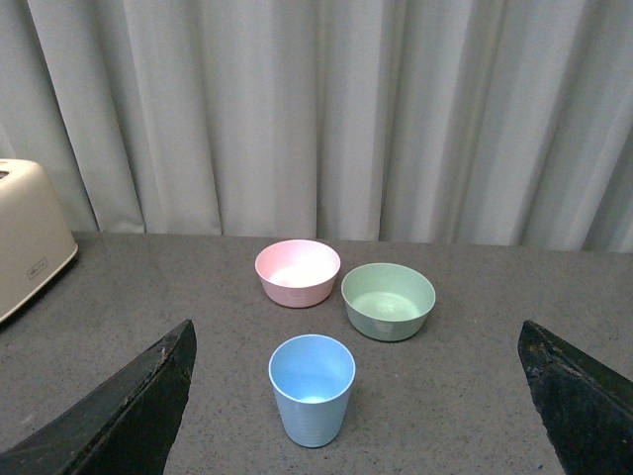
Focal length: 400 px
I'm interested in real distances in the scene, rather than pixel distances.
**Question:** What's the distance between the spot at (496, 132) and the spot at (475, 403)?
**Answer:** Approximately 43.0 cm.

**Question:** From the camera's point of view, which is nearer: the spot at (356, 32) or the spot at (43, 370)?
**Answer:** The spot at (43, 370).

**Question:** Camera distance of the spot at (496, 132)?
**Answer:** Approximately 63.2 cm.

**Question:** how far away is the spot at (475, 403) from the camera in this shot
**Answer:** Approximately 40.9 cm.

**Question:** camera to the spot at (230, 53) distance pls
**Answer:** Approximately 56.5 cm.

